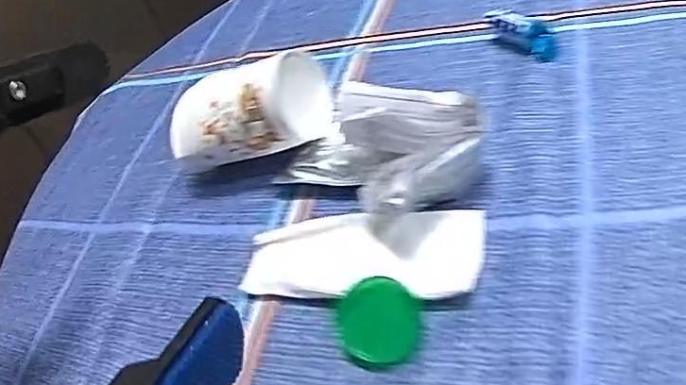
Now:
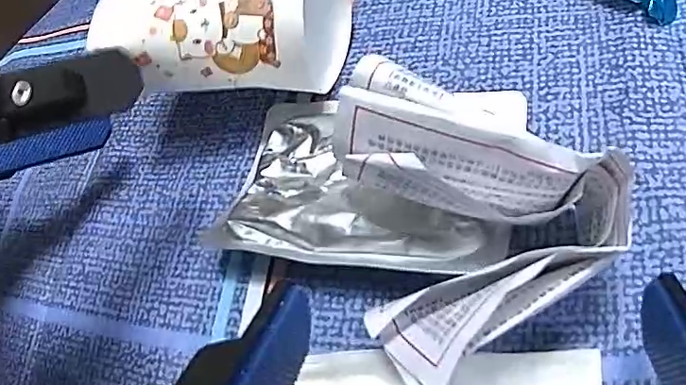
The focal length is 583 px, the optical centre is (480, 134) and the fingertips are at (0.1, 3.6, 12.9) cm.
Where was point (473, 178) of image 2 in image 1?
[414, 116]
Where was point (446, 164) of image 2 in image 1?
[401, 112]
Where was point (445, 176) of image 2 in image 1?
[401, 117]
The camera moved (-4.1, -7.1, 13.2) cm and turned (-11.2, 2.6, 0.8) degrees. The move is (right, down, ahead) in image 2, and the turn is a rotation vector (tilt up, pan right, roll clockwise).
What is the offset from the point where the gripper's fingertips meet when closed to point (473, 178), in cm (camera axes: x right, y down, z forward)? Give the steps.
In image 1: (414, 116)
Lens distortion: small
Corrected for the turn = (414, 116) rotated by (11.2, -2.6, -0.8) degrees = (384, 0)
Disparity in y = 0 − 178 = -178 px
Pixels from centre = 0 − 134 = -134 px
Depth = (focal length × move down − pixels from centre × move ahead) / disparity = (583 × (-7.1) − (-134) × 13.2) / (-178) = (-4139.3 − (-1768.8)) / (-178) = -2370.5 / (-178) = 13.3 cm
Right of the camera = (x − centre x) × depth / focal length = (473 − 480) × 13.3 / 583 = -0.2 cm
Down from the camera = (y − centre y) × depth / focal length = (178 − 134) × 13.3 / 583 = 1.0 cm
From the fingertips = (right, down, depth) − fingertips = (-0.2, 1.0, 13.3) − (0.1, 3.6, 12.9) = (-0.3, -2.6, 0.4) cm
Is that point where the fingertips would close? no
